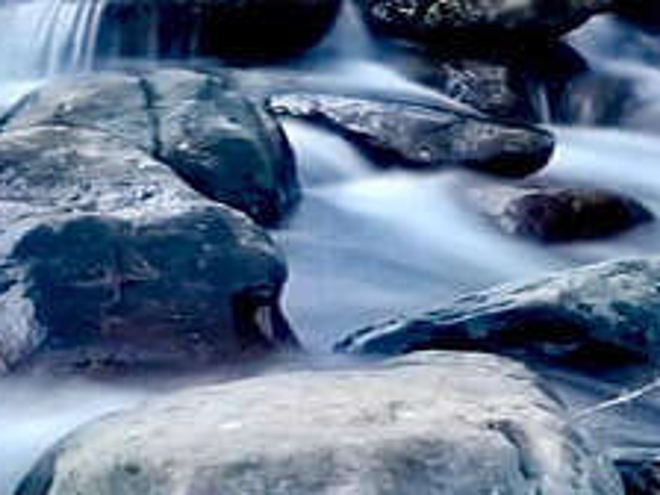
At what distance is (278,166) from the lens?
4.46 meters

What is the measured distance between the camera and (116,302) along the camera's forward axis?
134 inches

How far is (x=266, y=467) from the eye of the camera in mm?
2484

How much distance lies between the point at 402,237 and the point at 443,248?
102mm

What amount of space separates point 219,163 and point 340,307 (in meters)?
0.49

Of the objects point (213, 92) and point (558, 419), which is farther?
point (213, 92)

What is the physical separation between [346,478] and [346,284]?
1.68 m

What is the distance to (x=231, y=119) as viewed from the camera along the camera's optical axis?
4361 millimetres

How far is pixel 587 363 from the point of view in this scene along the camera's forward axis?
3484 mm

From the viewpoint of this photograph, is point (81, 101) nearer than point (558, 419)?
No

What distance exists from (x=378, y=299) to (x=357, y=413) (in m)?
1.42

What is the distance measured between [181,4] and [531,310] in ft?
7.40

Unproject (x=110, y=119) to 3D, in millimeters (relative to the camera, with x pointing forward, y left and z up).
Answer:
(4311, 455, 265)

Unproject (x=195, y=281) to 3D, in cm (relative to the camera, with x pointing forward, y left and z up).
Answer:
(345, 22, -6)

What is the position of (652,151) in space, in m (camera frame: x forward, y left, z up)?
(5.20, -0.80, 0.24)

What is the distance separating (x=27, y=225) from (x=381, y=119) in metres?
1.52

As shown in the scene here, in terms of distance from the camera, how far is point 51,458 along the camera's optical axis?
2.77 meters

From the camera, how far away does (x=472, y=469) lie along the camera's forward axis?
8.09 ft

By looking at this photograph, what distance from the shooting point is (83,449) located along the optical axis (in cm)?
269

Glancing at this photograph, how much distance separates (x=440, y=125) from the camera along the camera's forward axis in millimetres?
4862
